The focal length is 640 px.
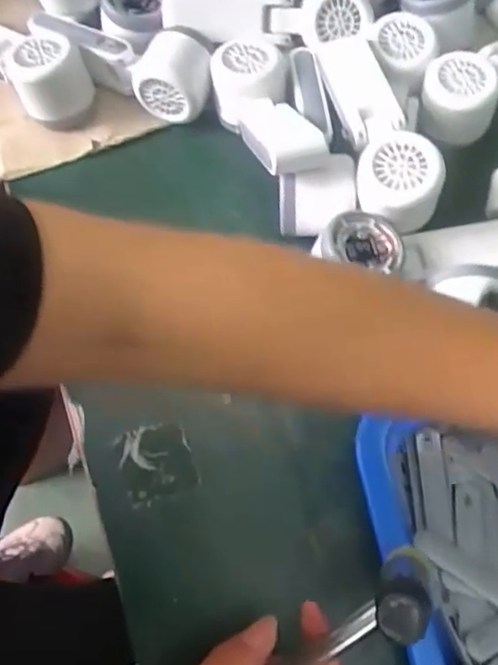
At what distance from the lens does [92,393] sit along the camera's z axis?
43.8 centimetres

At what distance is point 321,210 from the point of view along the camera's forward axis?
1.525 ft

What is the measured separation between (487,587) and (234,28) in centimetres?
47.2

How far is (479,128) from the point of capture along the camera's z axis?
51.6cm

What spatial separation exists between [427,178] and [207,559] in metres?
0.28

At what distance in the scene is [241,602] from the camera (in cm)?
38.2

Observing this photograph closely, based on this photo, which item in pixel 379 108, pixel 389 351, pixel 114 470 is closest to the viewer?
pixel 389 351

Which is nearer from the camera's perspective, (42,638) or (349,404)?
(349,404)

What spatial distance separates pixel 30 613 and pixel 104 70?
1.753 feet

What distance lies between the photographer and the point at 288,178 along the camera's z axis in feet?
1.46

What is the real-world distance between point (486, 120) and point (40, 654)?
2.141 feet

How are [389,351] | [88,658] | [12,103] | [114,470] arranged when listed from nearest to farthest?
[389,351], [114,470], [12,103], [88,658]

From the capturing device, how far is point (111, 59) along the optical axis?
546mm

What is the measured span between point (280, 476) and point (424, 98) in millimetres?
322

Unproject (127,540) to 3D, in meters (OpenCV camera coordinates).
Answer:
(-0.077, 0.132, 0.410)

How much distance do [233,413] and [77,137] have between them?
288mm

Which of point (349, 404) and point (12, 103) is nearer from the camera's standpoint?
point (349, 404)

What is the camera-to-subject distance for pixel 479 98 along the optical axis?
0.48m

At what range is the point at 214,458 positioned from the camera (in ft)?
1.41

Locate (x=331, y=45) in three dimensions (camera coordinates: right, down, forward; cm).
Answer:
(6.8, -23.5, 52.1)

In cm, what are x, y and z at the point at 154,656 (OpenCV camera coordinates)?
(-5.4, 18.6, 37.0)

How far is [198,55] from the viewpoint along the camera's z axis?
530 millimetres

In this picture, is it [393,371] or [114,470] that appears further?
[114,470]
